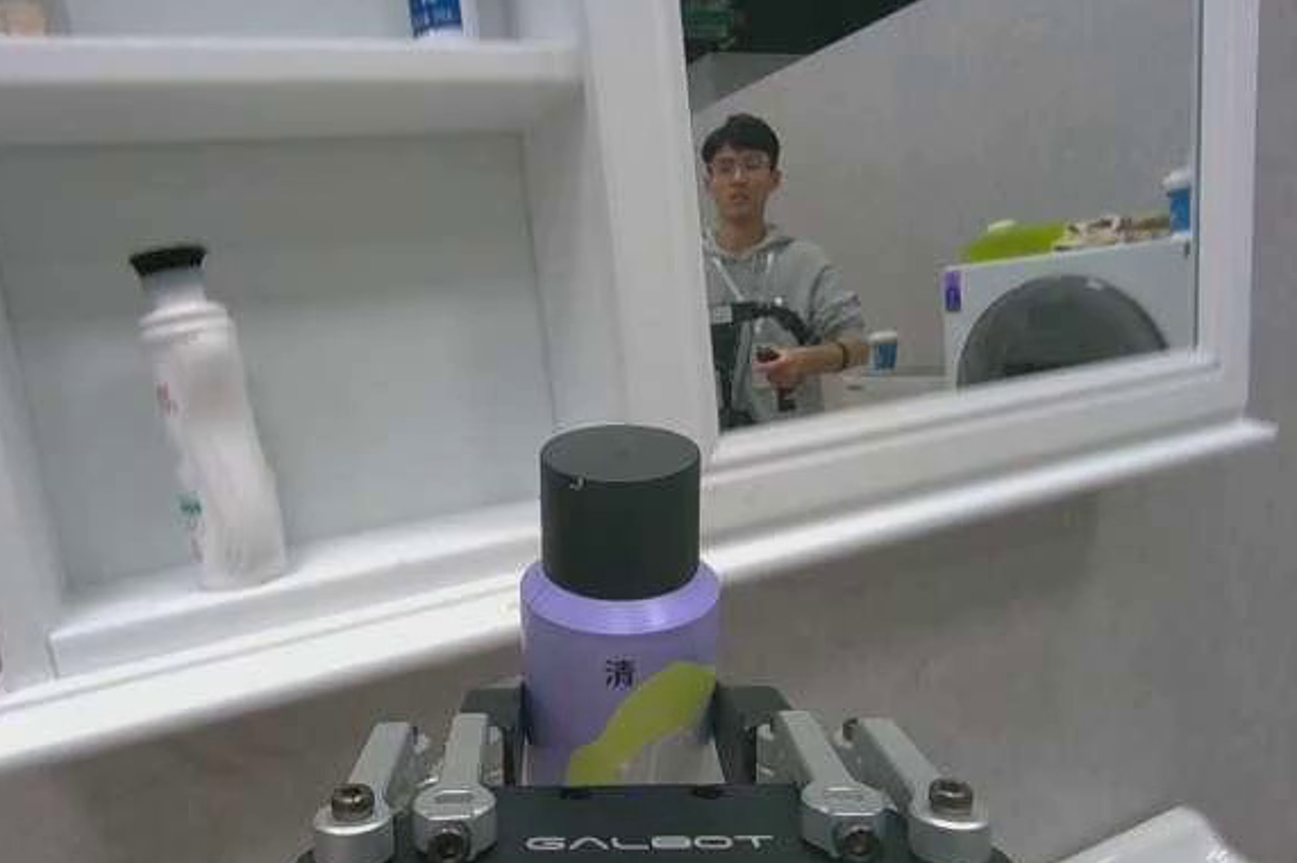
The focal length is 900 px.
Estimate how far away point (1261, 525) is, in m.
0.839
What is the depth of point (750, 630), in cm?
60.7
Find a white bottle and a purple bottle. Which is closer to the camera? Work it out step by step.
White bottle: at (189, 332), depth: about 36.9 cm
Purple bottle: at (618, 598), depth: about 17.8 cm
Comparison: 17.8 < 36.9
Closer to the camera: purple bottle
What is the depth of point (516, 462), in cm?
52.1
